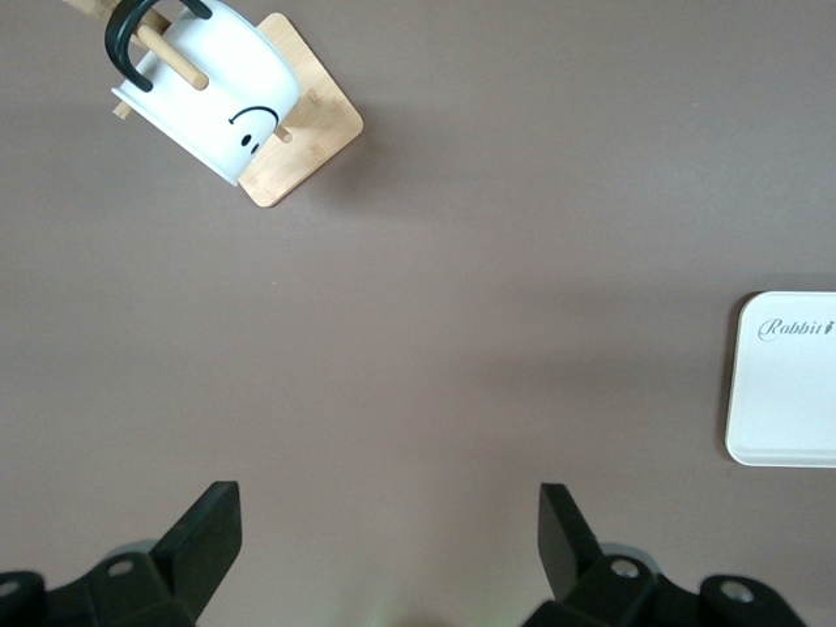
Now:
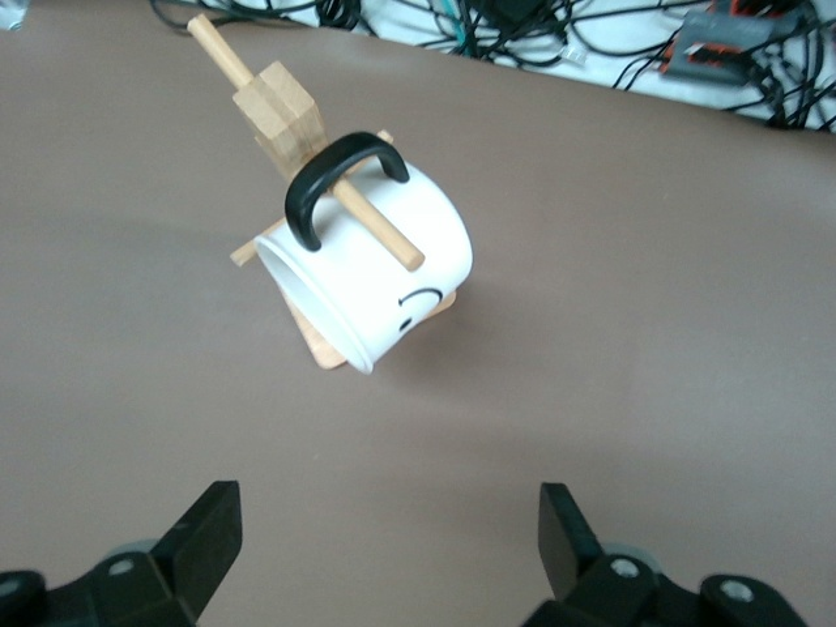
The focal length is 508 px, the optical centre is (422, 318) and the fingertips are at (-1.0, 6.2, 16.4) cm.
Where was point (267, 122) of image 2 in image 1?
out of view
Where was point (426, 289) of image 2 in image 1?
[252, 107]
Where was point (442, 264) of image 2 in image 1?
[260, 84]
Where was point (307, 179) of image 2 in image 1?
[113, 29]
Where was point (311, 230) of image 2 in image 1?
[135, 72]
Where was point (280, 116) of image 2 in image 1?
out of view
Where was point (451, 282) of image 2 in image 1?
[278, 100]
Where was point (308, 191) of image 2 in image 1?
[117, 39]
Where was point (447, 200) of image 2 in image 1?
[248, 26]
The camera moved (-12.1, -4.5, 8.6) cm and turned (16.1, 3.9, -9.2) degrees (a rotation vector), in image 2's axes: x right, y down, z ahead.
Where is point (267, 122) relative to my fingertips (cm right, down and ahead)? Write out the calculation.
In image 1: out of view, so can't triangulate
Estimated depth ≈ 20.4 cm
Right of the camera = (x − centre x) × depth ÷ focal length = (267 − 422) × 20.4 ÷ 508 = -6.2 cm
Down from the camera = (y − centre y) × depth ÷ focal length = (122 − 318) × 20.4 ÷ 508 = -7.9 cm
From the fingertips = (right, down, depth) − fingertips = (-6.2, -7.9, 20.4) − (-1.0, 6.2, 16.4) = (-5.2, -14.1, 4.0) cm
Between the fingers? no
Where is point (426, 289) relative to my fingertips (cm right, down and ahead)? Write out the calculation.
In image 1: (252, 107)
Lens distortion: small
With the camera's turn undone = (252, 107) rotated by (-16.1, -3.9, 9.2) degrees = (251, 232)
Shift in x = 251 − 426 = -175 px
Pixels from centre = 251 − 422 = -171 px
Depth = (focal length × move right − pixels from centre × move ahead) ÷ shift = (508 × (-12.1) − (-171) × 8.6) ÷ (-175) = (-6146.8 − (-1470.6)) ÷ (-175) = -4676.2 ÷ (-175) = 26.7 cm
Right of the camera = (x − centre x) × depth ÷ focal length = (426 − 422) × 26.7 ÷ 508 = 0.2 cm
Down from the camera = (y − centre y) × depth ÷ focal length = (289 − 318) × 26.7 ÷ 508 = -1.5 cm
From the fingertips = (right, down, depth) − fingertips = (0.2, -1.5, 26.7) − (-1.0, 6.2, 16.4) = (1.2, -7.7, 10.3) cm
Between the fingers? no
